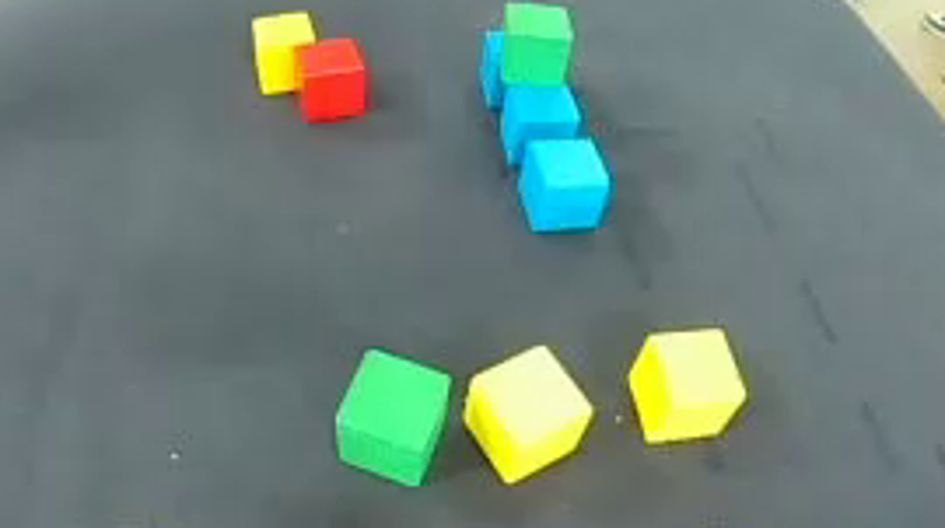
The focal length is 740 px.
**Question:** If only the left half of the picture were blacked out, would the yellow cube @ (687, 386) be mostly blacked out too?
**Answer:** no

**Question:** Which would be the incorrect pick if the instruction was 'take the one on the left in this view', the green cube @ (390, 414) or the yellow cube @ (687, 386)?
**Answer:** the yellow cube

